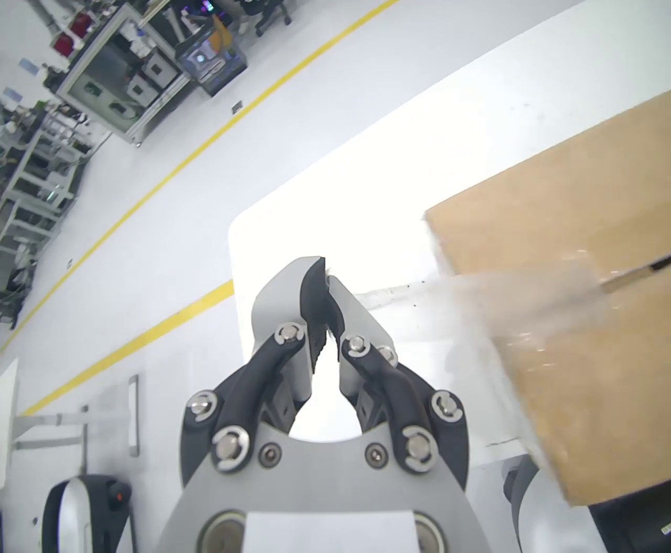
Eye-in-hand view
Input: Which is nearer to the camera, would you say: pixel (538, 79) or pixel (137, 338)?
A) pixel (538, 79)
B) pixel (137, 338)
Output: A)
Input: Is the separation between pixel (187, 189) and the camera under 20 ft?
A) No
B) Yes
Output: B)
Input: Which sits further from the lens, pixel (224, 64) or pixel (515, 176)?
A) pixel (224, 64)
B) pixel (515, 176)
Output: A)
